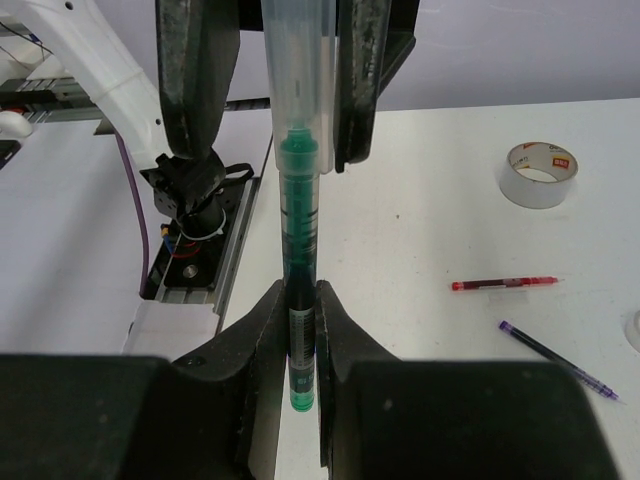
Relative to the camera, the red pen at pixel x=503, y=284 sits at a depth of 444 mm.
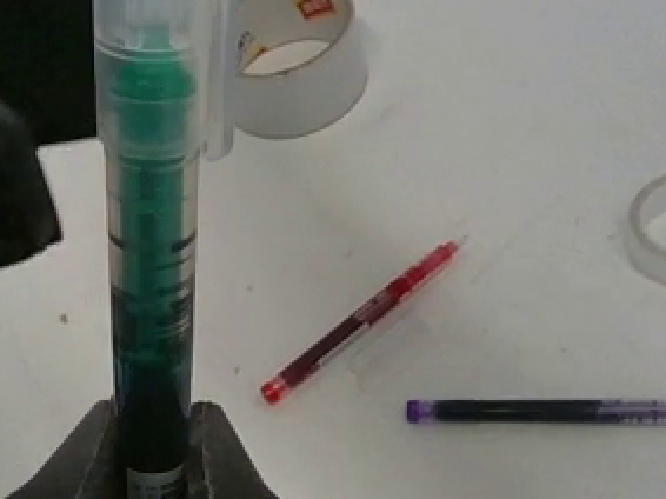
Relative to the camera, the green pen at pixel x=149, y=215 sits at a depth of 96 mm.
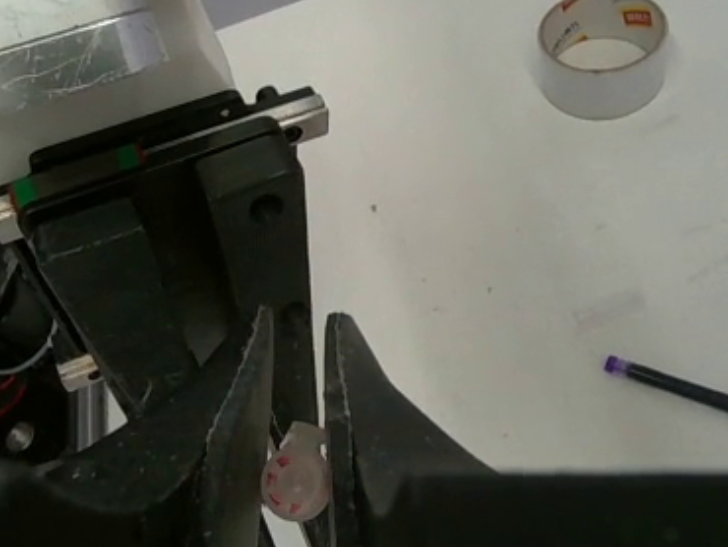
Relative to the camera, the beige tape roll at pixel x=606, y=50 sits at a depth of 561 mm.
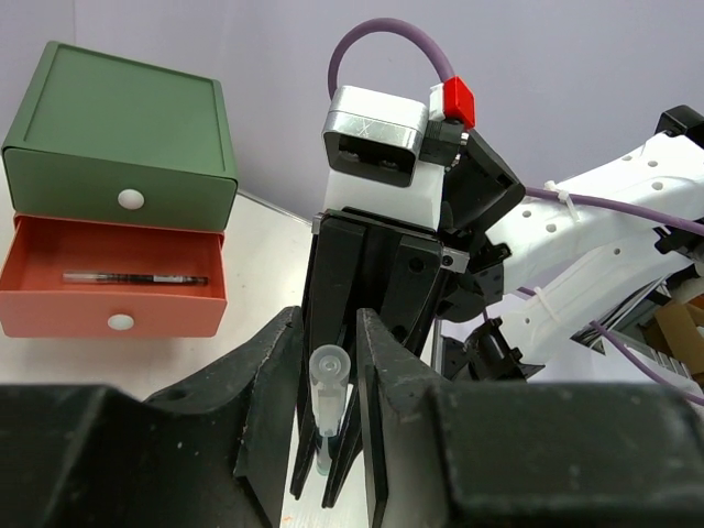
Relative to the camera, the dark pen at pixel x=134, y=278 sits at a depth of 457 mm.
